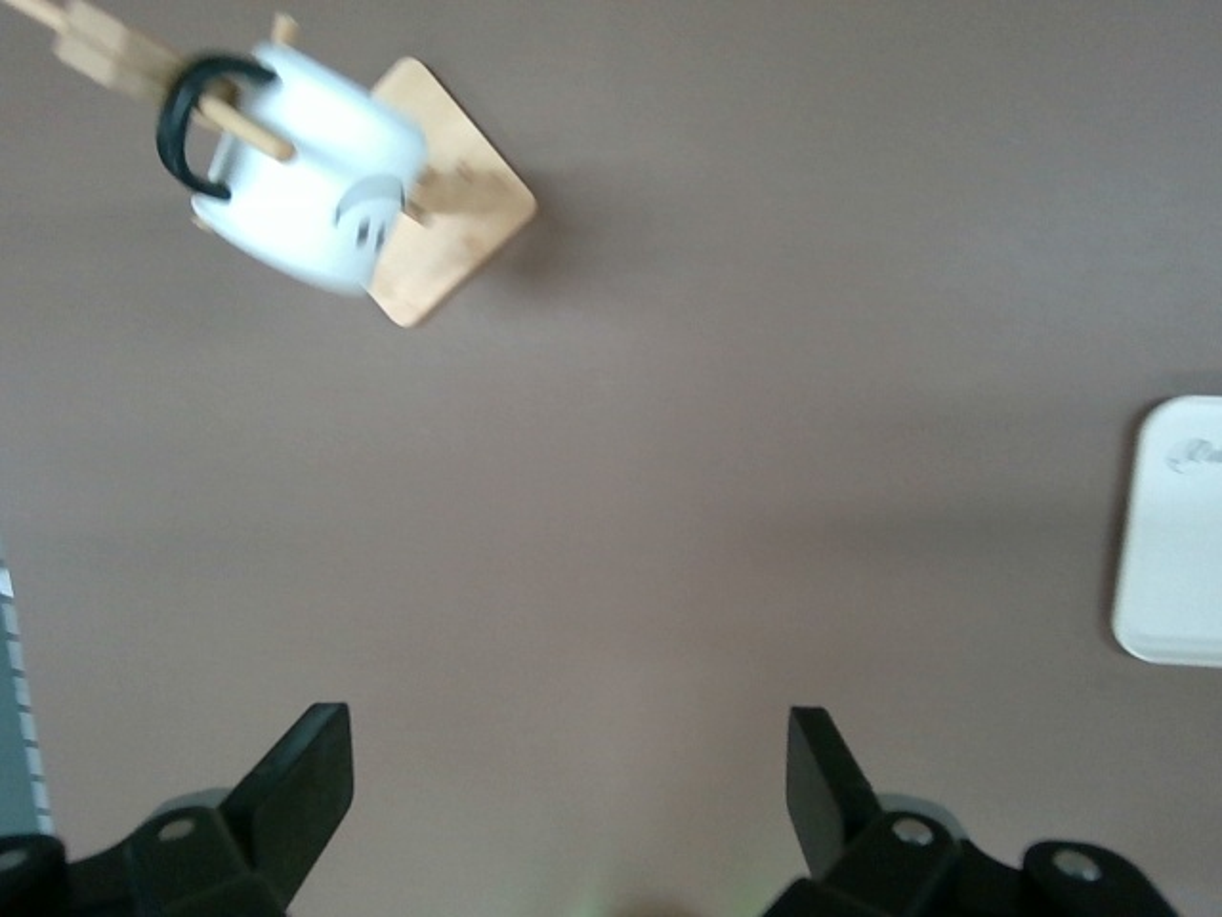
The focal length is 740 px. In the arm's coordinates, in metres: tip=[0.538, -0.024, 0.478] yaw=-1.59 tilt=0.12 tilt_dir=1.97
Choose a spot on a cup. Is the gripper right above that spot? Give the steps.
Cup: at (316, 214)
Going straight down, the gripper lands at: (667, 461)
Offset right in the picture ≈ -0.151 m
Offset up in the picture ≈ 0.156 m
Picture right, in the arm's axes = (cos(yaw), sin(yaw)) = (cos(-1.59), sin(-1.59)) = (-0.019, -1.000)
Picture up, in the arm's axes = (-sin(yaw), cos(yaw)) = (1.000, -0.019)
Move = offset right × picture right + offset up × picture up = -0.151 × (-0.019, -1.000) + 0.156 × (1.000, -0.019) = (0.159, 0.148) m
Goal = tip + move = (0.538, -0.024) + (0.159, 0.148) = (0.697, 0.124) m
Length of the move = √(0.159² + 0.148²) = 0.217 m
Lined up (within 0.02 m)? 0.217 ≥ 0.02, so no
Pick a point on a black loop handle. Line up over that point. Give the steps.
Black loop handle: at (184, 94)
Going straight down, the gripper lands at: (667, 461)
Offset right in the picture ≈ -0.192 m
Offset up in the picture ≈ 0.203 m
Picture right, in the arm's axes = (cos(yaw), sin(yaw)) = (cos(-1.59), sin(-1.59)) = (-0.019, -1.000)
Picture up, in the arm's axes = (-sin(yaw), cos(yaw)) = (1.000, -0.019)
Move = offset right × picture right + offset up × picture up = -0.192 × (-0.019, -1.000) + 0.203 × (1.000, -0.019) = (0.207, 0.188) m
Goal = tip + move = (0.538, -0.024) + (0.207, 0.188) = (0.745, 0.164) m
Length of the move = √(0.207² + 0.188²) = 0.280 m
Already lined up (within 0.02 m)? 0.280 ≥ 0.02, so no
